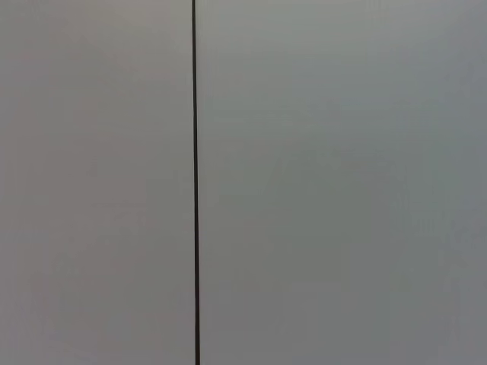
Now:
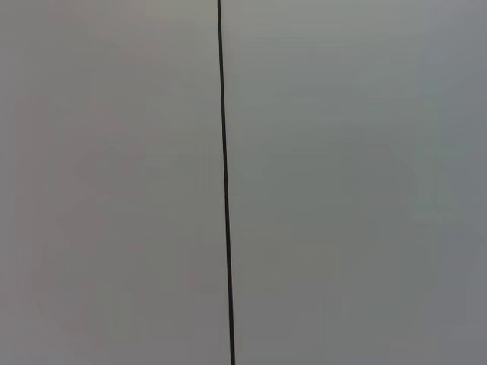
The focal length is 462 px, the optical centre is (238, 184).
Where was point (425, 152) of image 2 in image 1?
[396, 165]
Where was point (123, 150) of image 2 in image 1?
[90, 156]
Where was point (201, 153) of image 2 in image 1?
[170, 162]
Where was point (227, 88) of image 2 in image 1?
[199, 96]
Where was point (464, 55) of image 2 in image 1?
[437, 69]
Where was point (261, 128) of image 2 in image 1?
[232, 138]
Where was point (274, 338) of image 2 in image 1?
[240, 352]
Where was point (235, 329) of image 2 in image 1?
[200, 343]
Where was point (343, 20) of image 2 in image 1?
[317, 31]
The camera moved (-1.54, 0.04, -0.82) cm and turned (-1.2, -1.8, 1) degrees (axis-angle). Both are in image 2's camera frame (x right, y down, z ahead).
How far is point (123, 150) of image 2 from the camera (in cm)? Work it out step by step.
In image 1: (90, 156)
Lens distortion: small
Corrected for the turn = (90, 156) rotated by (1.2, 1.8, -1) degrees = (105, 149)
Parallax in x = 105 - 123 = -18 px
Pixels from centre = 105 - 238 = -133 px
Depth = (focal length * move right - pixels from centre * move ahead) / parallax = (462 * (-1.54) - (-133) * (-0.82)) / (-18) = (-711.48 - 109.06) / (-18) = -820.54 / (-18) = 45.6 cm
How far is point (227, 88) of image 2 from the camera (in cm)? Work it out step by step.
In image 1: (199, 96)
Lens distortion: small
Corrected for the turn = (199, 96) rotated by (1.2, 1.8, -1) degrees = (212, 87)
Parallax in x = 212 - 227 = -15 px
Pixels from centre = 212 - 238 = -26 px
Depth = (focal length * move right - pixels from centre * move ahead) / parallax = (462 * (-1.54) - (-26) * (-0.82)) / (-15) = (-711.48 - 21.32) / (-15) = -732.8 / (-15) = 48.9 cm
